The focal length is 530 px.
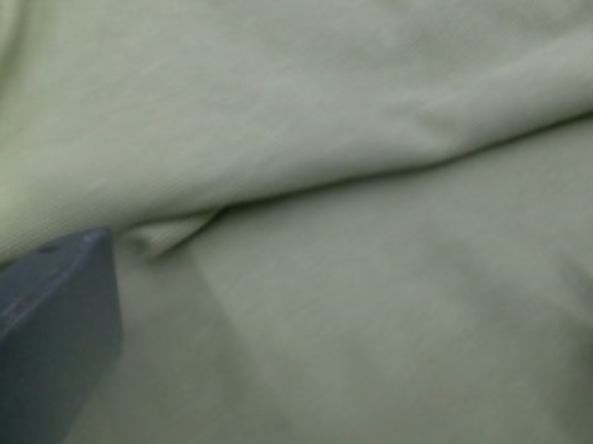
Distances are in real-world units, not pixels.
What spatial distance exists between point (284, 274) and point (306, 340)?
0.01m

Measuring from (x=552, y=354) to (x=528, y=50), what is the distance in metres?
0.07

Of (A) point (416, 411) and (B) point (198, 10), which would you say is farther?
(B) point (198, 10)

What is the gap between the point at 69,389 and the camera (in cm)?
7.3

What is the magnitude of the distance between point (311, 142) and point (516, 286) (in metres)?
0.05

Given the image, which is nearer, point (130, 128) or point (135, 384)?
point (135, 384)

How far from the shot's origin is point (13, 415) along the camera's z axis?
0.203 feet

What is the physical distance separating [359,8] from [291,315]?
77 mm

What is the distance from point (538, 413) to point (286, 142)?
2.75 inches

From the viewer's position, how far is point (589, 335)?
0.312ft

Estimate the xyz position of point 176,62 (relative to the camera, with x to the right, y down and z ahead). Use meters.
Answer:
(-0.028, -0.038, 0.125)

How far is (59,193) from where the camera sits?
0.09 meters

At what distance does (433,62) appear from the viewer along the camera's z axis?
0.385 ft

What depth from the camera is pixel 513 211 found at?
0.11 meters

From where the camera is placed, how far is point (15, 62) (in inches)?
4.87

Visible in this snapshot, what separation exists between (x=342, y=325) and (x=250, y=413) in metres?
0.02

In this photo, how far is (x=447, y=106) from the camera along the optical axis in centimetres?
11.5

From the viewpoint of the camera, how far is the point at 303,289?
0.334 ft

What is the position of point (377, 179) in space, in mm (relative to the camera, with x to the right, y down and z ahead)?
(17, -9, 113)

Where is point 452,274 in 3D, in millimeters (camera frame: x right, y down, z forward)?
(31, 10, 103)
